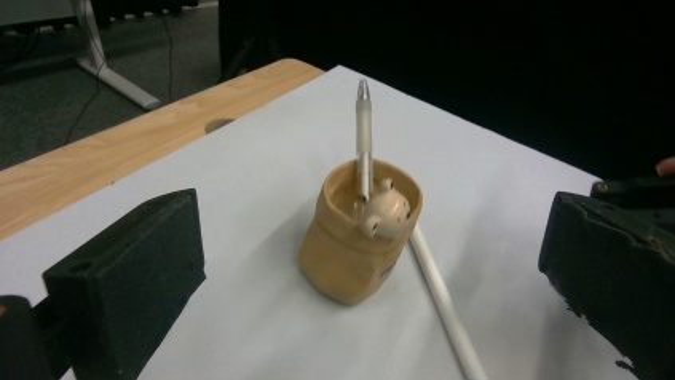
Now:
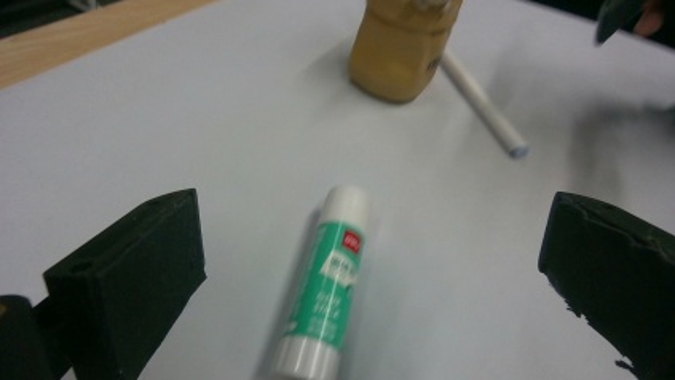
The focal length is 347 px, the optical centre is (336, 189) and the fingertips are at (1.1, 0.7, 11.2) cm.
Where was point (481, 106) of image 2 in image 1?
[442, 308]
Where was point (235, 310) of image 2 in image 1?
out of view
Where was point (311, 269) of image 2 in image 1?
out of view
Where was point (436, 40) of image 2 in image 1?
[388, 257]
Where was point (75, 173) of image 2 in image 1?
out of view
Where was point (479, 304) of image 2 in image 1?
out of view
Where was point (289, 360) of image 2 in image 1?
out of view
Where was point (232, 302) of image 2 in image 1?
out of view
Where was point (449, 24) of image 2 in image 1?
[402, 242]
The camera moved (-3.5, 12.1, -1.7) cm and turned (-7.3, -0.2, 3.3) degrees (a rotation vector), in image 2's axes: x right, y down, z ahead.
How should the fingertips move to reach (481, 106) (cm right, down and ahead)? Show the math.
Match in image 1: (442, 308)
Lens distortion: small
Corrected for the turn = (442, 308) rotated by (7.3, 0.2, -3.3) degrees = (445, 254)
Shift in y = 254 - 106 = 148 px
Pixels from centre = 254 - 189 = 65 px
Depth = (focal length * move down - pixels from centre * move ahead) / shift = (347 * 12.1 - 65 * (-1.7)) / 148 = (4198.7 - (-110.5)) / 148 = 4309.2 / 148 = 29.1 cm
Right of the camera = (x - centre x) * depth / focal length = (481 - 336) * 29.1 / 347 = 12.2 cm
Down from the camera = (y - centre y) * depth / focal length = (106 - 189) * 29.1 / 347 = -7.0 cm
From the fingertips = (right, down, depth) - fingertips = (12.2, -7.0, 29.1) - (1.1, 0.7, 11.2) = (11.1, -7.7, 17.9) cm
Between the fingers? no
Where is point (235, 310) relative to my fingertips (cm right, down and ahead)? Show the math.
Match in image 1: out of view, so can't triangulate
Depth ~ 15.6 cm
Right of the camera = (x - centre x) * depth / focal length = (235 - 336) * 15.6 / 347 = -4.5 cm
Down from the camera = (y - centre y) * depth / focal length = (310 - 189) * 15.6 / 347 = 5.4 cm
From the fingertips = (right, down, depth) - fingertips = (-4.5, 5.4, 15.6) - (1.1, 0.7, 11.2) = (-5.6, 4.7, 4.4) cm
Between the fingers? no
